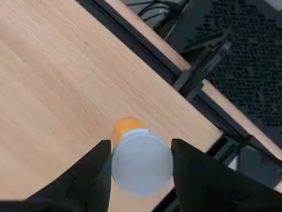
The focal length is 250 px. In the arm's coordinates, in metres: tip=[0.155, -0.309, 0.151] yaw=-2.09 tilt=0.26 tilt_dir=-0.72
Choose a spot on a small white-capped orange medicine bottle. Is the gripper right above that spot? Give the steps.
Small white-capped orange medicine bottle: pixel (137, 161)
Going straight down, the gripper lands at: (140, 148)
Gap right in the image ≈ -0.002 m
Gap up in the image ≈ -0.003 m
Image right, in the arm's axes = (cos(yaw), sin(yaw)) = (cos(-2.09), sin(-2.09)) = (-0.496, -0.868)
Image up, in the arm's axes = (-sin(yaw), cos(yaw)) = (0.868, -0.496)
Move = gap right × image right + gap up × image up = -0.002 × (-0.496, -0.868) + (-0.003) × (0.868, -0.496) = (-0.002, 0.003) m
Goal = tip + move = (0.155, -0.309) + (-0.002, 0.003) = (0.153, -0.306) m
Length of the move = √((-0.002)² + 0.003²) = 0.004 m
Lined up (within 0.02 m)? 0.004 < 0.02, so yes
